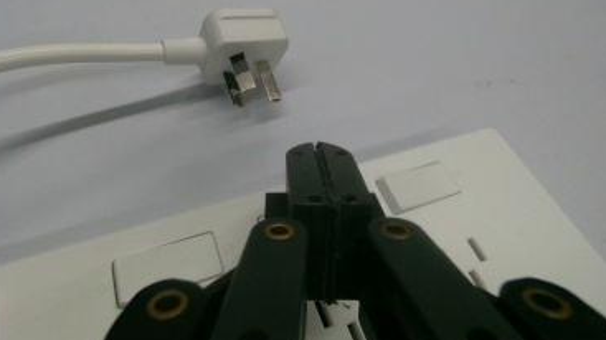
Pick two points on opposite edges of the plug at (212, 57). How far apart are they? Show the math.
Real size: about 5.0 cm
Edges: (164, 57), (279, 57)
Apparent size = 279 - 164 = 115 px
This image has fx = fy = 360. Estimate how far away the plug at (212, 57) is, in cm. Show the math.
Distance = focal length * real size / apparent size = 360 * 5.0 / 115 = 15.7 cm
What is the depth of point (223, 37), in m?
0.142
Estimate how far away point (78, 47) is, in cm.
13.1
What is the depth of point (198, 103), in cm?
16.9
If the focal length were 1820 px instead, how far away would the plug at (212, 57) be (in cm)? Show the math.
Distance = focal length * real size / apparent size = 1820 * 5.0 / 115 = 79.1 cm
